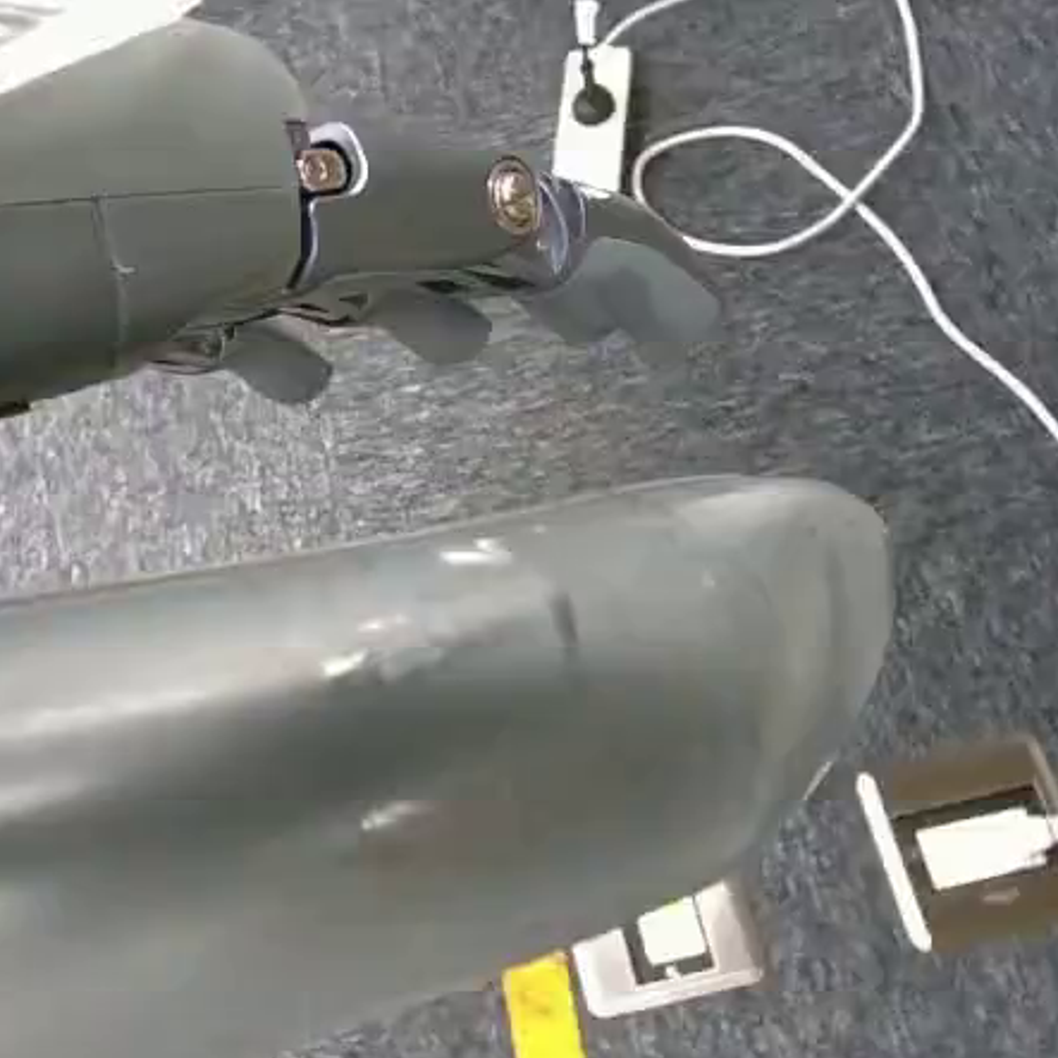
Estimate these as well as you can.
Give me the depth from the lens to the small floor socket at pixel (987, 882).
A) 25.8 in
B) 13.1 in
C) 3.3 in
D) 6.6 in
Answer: A) 25.8 in
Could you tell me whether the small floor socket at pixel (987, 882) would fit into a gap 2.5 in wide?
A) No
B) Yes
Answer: A) No
